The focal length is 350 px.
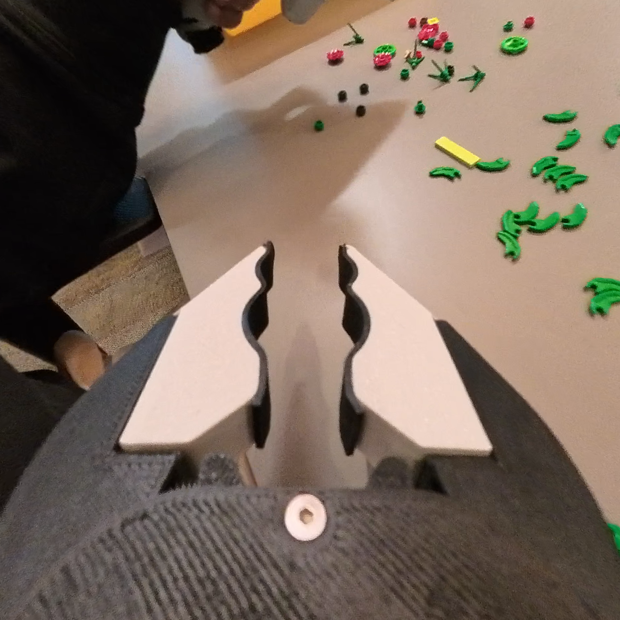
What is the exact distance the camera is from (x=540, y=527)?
56 mm

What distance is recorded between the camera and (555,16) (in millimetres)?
261

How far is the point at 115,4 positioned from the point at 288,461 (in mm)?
278

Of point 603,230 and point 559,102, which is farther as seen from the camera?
point 559,102

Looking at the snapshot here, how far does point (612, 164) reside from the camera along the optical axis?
0.196 meters

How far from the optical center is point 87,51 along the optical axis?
19.7cm

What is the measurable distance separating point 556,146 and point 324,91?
0.181 m

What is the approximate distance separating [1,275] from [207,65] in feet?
0.897

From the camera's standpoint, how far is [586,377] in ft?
0.513

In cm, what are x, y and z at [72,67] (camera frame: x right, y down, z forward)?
(-14.4, -14.8, 19.5)

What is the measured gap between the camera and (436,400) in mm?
74

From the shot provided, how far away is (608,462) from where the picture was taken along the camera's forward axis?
0.470 feet

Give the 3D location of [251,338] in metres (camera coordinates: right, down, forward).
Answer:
(-0.015, 0.007, 0.089)

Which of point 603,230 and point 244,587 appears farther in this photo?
point 603,230

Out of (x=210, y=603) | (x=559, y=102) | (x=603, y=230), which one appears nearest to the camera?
(x=210, y=603)

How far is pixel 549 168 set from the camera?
0.201 m

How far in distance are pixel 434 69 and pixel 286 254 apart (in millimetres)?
202

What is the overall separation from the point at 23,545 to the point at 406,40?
1.257ft

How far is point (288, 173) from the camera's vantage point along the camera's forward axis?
0.247 meters

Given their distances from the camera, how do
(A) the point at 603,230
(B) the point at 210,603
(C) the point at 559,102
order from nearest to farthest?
(B) the point at 210,603 → (A) the point at 603,230 → (C) the point at 559,102

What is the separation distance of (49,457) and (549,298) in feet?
0.660

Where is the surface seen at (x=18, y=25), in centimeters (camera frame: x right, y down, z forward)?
(-16.4, -16.0, 17.8)
